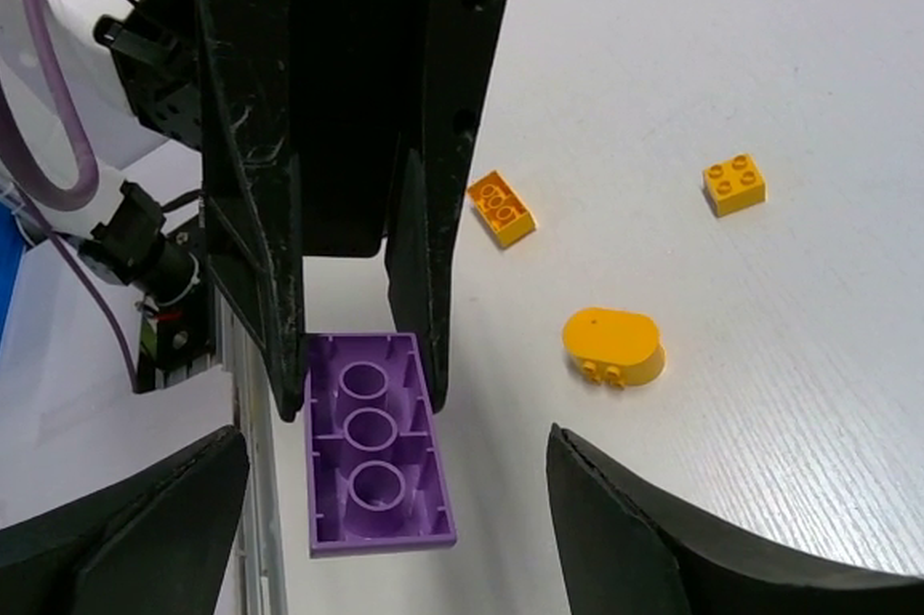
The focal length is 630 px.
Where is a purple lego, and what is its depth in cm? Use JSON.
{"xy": [378, 494], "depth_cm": 15.1}
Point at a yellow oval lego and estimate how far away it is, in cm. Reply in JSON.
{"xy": [617, 349], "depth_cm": 40.2}
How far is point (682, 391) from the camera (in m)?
0.403
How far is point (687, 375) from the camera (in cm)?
40.6
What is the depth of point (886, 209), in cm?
39.6
